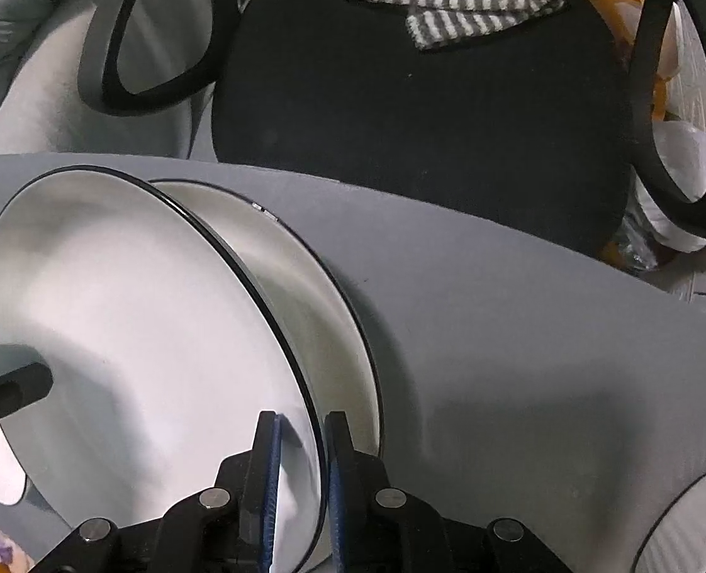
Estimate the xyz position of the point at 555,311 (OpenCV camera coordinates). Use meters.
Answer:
(0.077, 0.007, 0.132)

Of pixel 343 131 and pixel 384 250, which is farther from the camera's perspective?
pixel 343 131

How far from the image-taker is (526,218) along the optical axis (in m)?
0.345

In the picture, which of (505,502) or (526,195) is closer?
(505,502)

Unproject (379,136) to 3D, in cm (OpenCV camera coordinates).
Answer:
(2.9, -15.0, 36.8)

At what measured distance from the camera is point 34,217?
105 mm

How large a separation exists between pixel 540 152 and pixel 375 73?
18.3 cm

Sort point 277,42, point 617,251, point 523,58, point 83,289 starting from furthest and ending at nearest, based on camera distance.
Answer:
point 617,251, point 277,42, point 523,58, point 83,289

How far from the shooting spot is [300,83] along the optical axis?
1.232 ft

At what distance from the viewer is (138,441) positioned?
136mm

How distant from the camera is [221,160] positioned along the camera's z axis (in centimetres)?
41.3

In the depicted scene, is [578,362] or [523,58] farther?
[523,58]

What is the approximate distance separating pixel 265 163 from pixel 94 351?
0.980ft

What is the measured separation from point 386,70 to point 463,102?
0.278ft

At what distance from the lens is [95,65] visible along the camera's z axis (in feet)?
0.825

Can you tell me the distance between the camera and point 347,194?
14.5 centimetres

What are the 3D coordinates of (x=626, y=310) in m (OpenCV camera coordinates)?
(0.110, 0.006, 0.126)

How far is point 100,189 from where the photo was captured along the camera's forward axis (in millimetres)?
100

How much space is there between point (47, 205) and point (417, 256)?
0.446 feet

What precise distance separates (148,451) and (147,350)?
4.7 centimetres

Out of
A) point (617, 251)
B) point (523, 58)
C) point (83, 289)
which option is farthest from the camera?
point (617, 251)

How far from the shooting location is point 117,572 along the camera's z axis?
0.048 meters

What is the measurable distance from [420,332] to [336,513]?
8.1 centimetres
